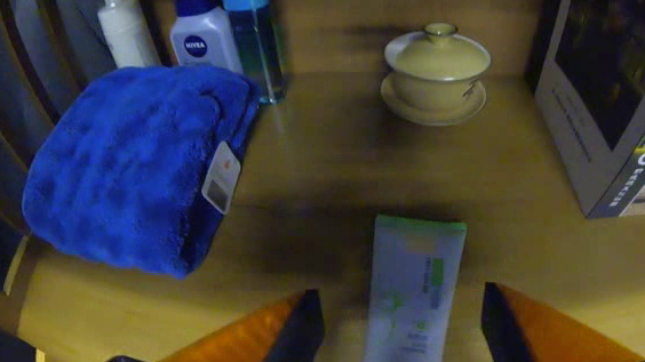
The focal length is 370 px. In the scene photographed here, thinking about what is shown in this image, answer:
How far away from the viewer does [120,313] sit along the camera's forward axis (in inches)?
8.24

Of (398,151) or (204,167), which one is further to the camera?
(398,151)

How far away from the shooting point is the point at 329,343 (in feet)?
0.614

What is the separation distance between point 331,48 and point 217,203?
212 millimetres

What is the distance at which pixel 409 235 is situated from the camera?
0.733 feet

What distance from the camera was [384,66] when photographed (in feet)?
1.177

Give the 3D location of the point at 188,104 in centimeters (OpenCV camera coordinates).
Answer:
(-10.0, -6.0, 25.7)

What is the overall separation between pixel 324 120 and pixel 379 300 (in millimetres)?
184

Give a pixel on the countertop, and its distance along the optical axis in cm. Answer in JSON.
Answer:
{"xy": [580, 262], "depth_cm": 19.0}

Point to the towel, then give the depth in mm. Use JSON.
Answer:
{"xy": [134, 165], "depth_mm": 227}

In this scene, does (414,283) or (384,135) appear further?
(384,135)

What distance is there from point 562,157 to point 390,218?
0.147m

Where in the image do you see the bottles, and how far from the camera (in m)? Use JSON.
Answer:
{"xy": [202, 33], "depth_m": 0.292}

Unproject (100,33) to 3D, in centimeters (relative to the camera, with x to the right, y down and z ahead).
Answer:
(-22.7, -15.0, 28.9)

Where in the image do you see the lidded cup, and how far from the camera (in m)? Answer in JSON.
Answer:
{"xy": [437, 65], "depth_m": 0.259}

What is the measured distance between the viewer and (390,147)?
0.286 meters

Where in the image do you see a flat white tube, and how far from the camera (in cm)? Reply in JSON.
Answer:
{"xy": [411, 313], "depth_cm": 19.0}

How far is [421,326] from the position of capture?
183mm

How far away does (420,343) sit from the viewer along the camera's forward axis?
177mm

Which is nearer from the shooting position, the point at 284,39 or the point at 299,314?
the point at 299,314

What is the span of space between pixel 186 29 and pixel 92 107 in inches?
4.45

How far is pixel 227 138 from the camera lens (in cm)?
26.4
